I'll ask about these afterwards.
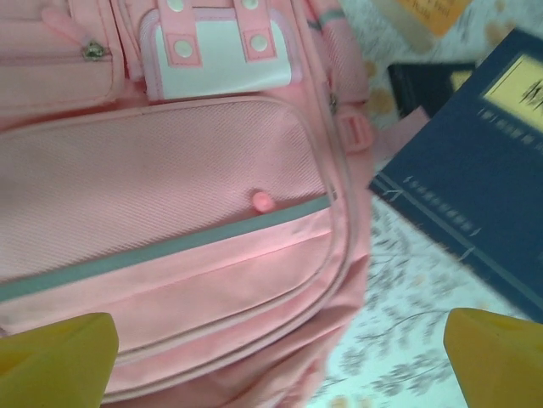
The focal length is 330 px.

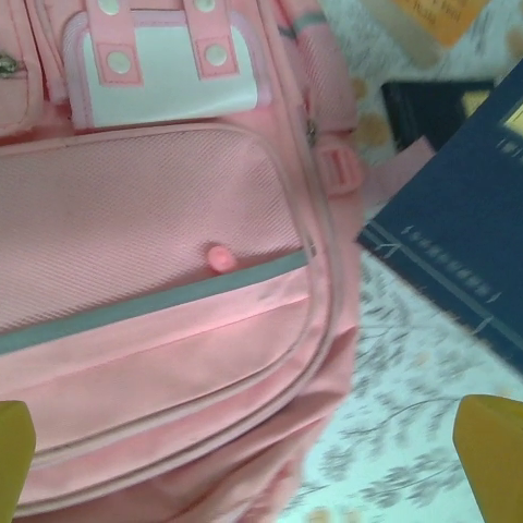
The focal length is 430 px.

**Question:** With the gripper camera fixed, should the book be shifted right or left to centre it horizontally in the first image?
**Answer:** Left

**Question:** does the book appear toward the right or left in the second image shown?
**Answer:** Right

